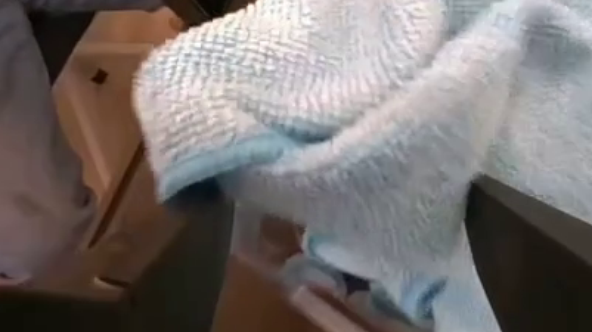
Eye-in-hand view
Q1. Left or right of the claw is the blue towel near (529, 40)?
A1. Right

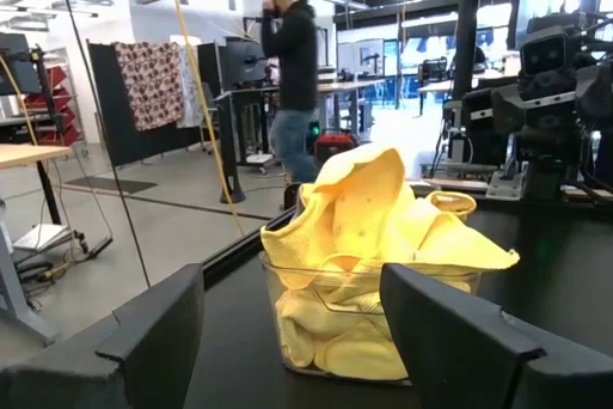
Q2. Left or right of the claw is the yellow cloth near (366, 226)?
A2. Right

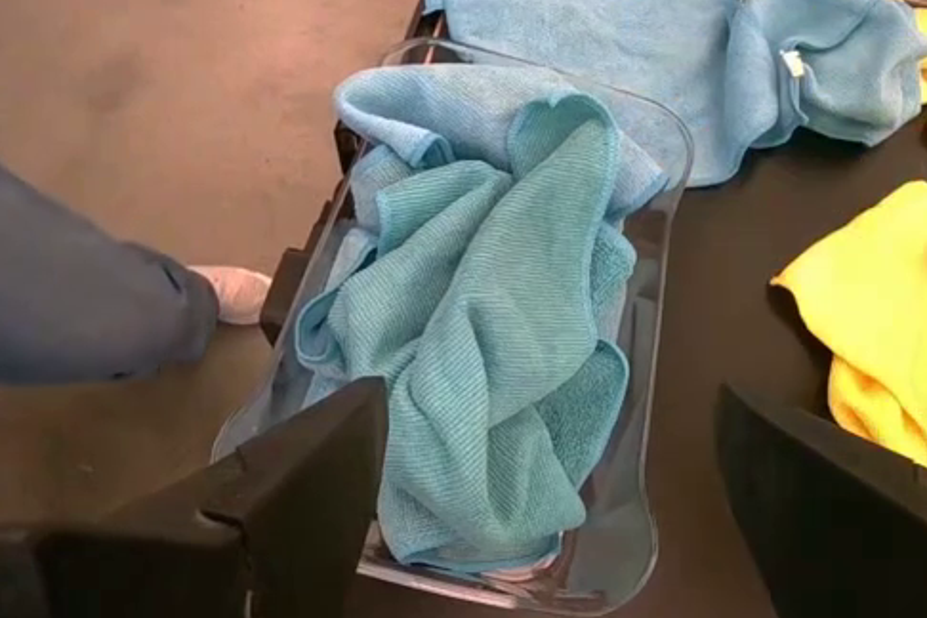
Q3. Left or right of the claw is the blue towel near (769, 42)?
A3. Right

